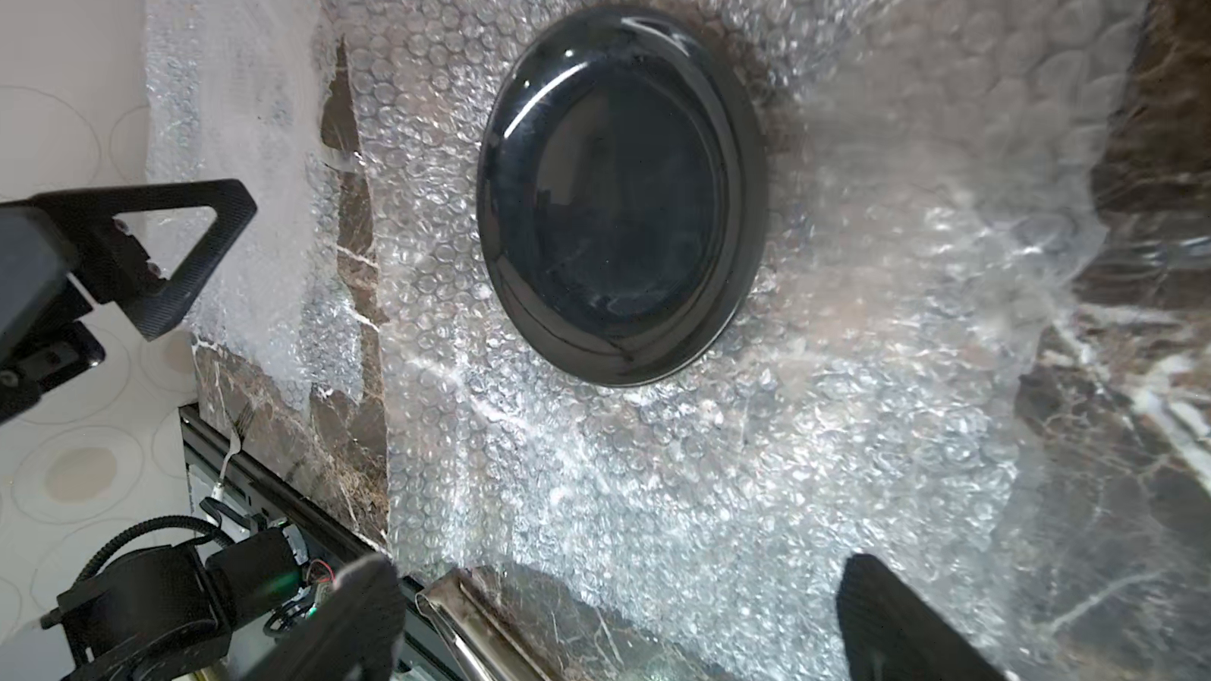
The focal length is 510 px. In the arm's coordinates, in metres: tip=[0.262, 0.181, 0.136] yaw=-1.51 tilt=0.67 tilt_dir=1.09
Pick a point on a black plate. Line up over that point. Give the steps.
Black plate: at (623, 167)
Where the gripper would land: (806, 394)
Error right in the picture ≈ -0.083 m
Error up in the picture ≈ 0.084 m
Picture right, in the arm's axes = (cos(yaw), sin(yaw)) = (cos(-1.51), sin(-1.51)) = (0.061, -0.998)
Picture up, in the arm's axes = (-sin(yaw), cos(yaw)) = (0.998, 0.061)
Move = error right × picture right + error up × picture up = -0.083 × (0.061, -0.998) + 0.084 × (0.998, 0.061) = (0.079, 0.088) m
Goal = tip + move = (0.262, 0.181) + (0.079, 0.088) = (0.341, 0.269) m
Distance to move = √(0.079² + 0.088²) = 0.118 m
Lined up already (within 0.02 m)? 0.118 ≥ 0.02, so no
